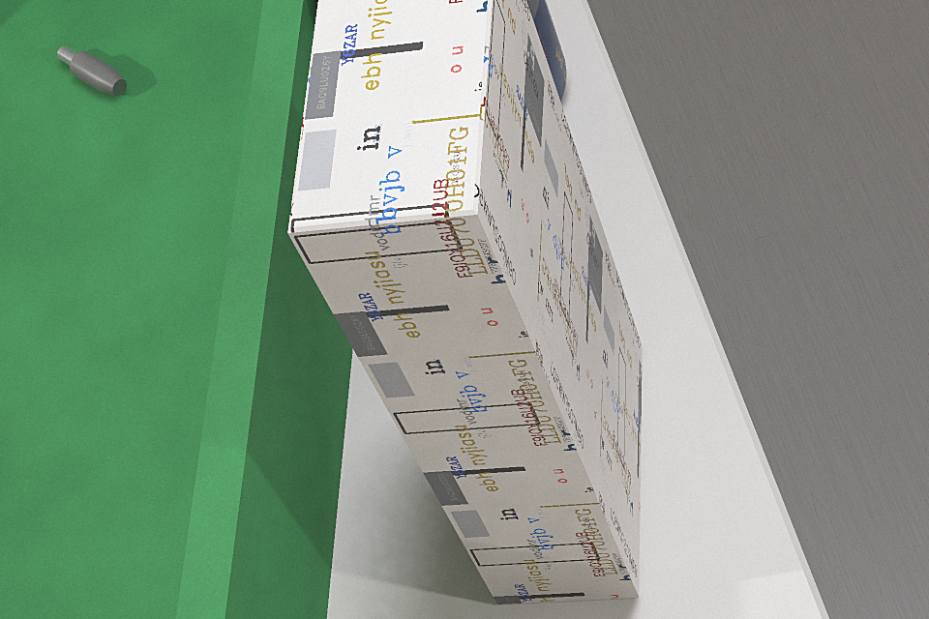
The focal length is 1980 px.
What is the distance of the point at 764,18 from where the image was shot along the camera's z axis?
1.832 metres

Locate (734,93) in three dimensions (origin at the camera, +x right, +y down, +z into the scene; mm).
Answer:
(245, -196, 1794)

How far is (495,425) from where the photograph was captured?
1.559 feet

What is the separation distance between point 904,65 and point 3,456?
1.281 metres

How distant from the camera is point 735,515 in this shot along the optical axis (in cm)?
56.1

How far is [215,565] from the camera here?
0.506 m

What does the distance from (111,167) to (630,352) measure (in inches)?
8.46

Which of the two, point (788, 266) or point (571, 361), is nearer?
point (571, 361)

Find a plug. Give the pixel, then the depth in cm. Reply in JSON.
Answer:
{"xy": [93, 71], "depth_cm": 70.3}

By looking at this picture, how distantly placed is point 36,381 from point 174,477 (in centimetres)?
6.7

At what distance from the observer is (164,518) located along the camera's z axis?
1.984 feet

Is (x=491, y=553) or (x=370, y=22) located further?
(x=491, y=553)

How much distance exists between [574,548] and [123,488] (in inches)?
6.30

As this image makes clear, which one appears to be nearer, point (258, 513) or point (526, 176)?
point (526, 176)

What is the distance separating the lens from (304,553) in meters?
0.561

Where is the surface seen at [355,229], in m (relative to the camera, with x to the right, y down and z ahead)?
(-0.023, -0.017, 0.409)

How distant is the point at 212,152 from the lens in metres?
0.681

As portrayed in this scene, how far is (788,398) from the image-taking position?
1610 mm
